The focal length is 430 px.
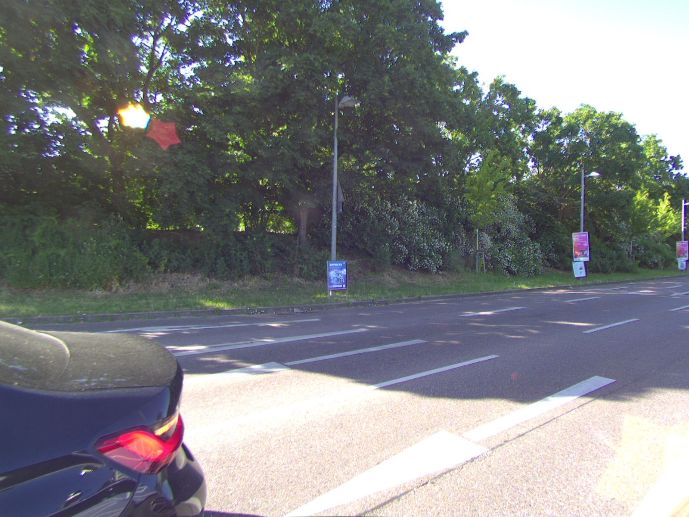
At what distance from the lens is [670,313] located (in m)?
11.5

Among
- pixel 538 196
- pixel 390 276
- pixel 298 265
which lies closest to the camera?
pixel 298 265

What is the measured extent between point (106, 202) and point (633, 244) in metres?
43.9

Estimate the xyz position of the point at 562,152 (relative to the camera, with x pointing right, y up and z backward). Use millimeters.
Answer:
(14271, 6671, -27996)

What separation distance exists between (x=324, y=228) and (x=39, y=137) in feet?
34.8

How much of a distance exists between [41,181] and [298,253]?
29.6 ft

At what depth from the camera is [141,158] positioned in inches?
452

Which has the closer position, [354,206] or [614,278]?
[354,206]

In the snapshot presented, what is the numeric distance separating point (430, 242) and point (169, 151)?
521 inches

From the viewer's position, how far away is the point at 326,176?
49.5 ft

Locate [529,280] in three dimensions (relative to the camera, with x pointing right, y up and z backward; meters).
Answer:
(9.09, -1.04, -21.14)

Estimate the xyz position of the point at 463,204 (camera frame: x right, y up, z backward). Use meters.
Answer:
(7.33, 3.17, -26.25)

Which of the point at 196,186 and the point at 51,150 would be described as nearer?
the point at 196,186

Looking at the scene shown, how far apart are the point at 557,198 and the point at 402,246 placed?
1656 cm

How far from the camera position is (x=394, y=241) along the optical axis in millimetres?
20537

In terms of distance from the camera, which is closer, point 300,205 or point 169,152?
point 169,152

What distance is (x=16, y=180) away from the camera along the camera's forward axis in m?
14.6

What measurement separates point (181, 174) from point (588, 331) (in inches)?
416

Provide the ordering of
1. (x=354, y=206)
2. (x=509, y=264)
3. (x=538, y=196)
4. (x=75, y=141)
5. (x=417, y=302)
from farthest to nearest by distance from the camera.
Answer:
(x=538, y=196), (x=509, y=264), (x=354, y=206), (x=417, y=302), (x=75, y=141)

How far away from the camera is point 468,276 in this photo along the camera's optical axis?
21.1 metres

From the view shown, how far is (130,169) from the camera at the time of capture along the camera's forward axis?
1185 centimetres

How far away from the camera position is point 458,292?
53.0 feet

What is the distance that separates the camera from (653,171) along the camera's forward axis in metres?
49.0
